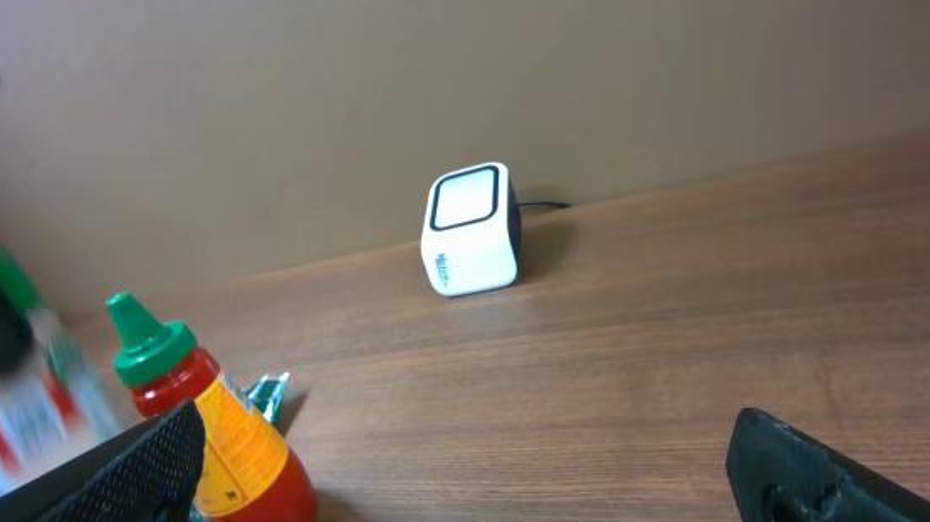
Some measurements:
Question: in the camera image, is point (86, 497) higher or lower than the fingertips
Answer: Lower

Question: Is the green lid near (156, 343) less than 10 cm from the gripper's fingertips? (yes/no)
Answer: No

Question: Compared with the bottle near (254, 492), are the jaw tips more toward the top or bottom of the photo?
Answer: Top

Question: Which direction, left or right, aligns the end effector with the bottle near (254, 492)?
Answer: left

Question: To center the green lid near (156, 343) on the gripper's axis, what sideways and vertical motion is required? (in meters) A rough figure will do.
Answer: left: 0.16, down: 0.10

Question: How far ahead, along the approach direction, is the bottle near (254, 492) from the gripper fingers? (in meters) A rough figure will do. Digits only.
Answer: 0.15

